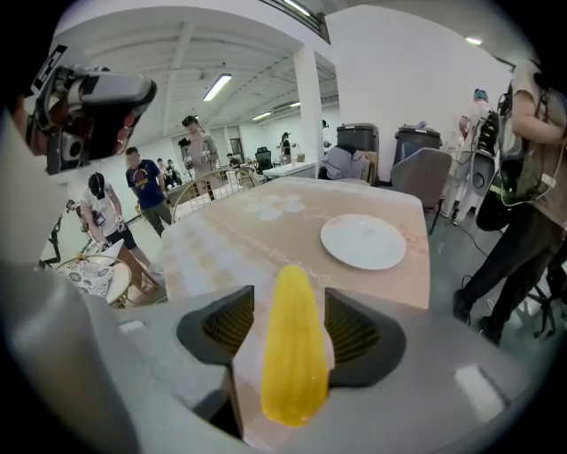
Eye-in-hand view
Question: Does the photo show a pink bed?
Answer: no

